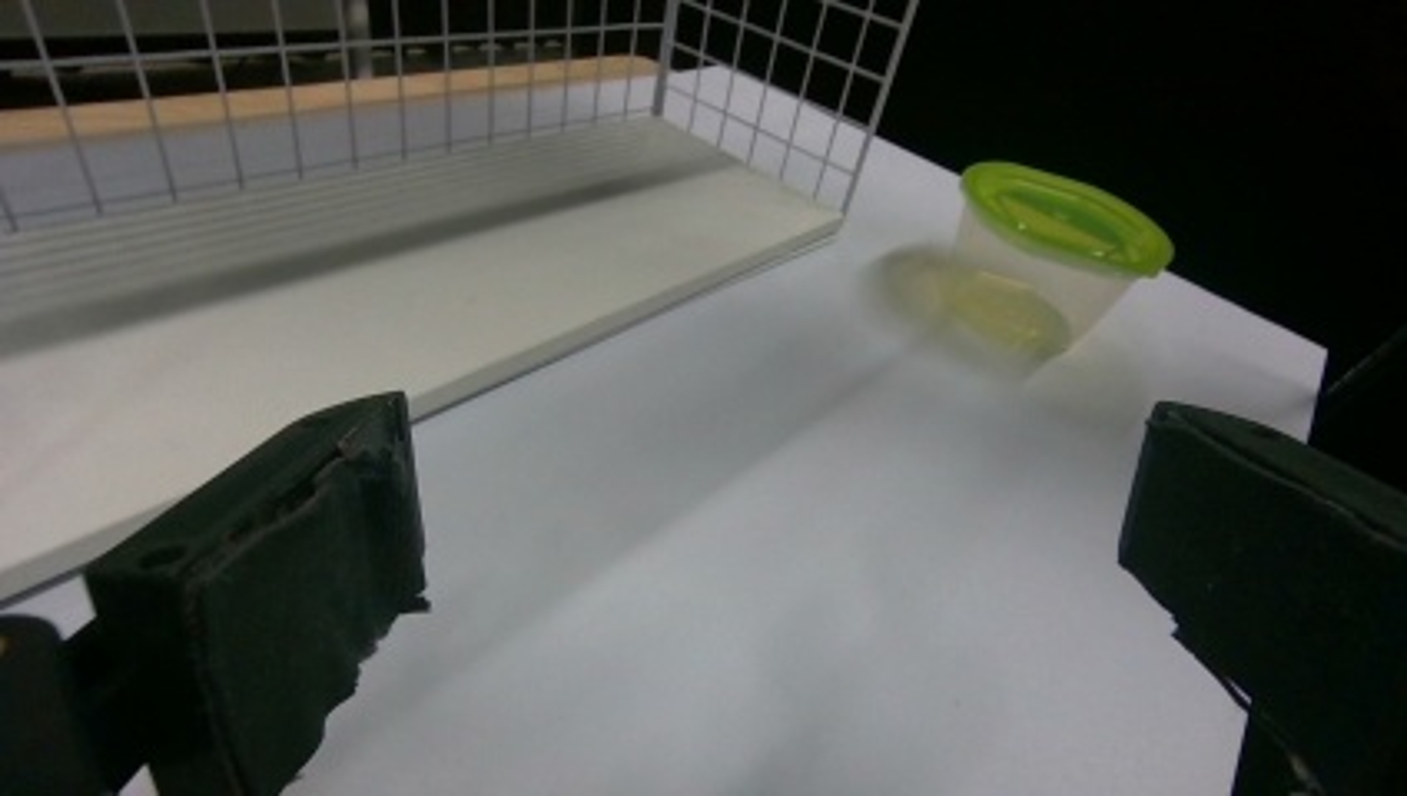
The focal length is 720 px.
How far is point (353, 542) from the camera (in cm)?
7.4
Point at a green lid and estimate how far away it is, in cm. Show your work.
Position in the image: (1053, 213)
Opposite edges: (963, 186), (1171, 255)
Size in the image = √((1171 − 963)² + (255 − 186)²) = 219 px
Real size ≈ 10.0 cm
Depth = focal length × real size ÷ size in the image = 720 × 10.0 ÷ 219 = 32.9 cm
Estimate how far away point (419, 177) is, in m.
0.35
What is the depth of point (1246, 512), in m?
0.07
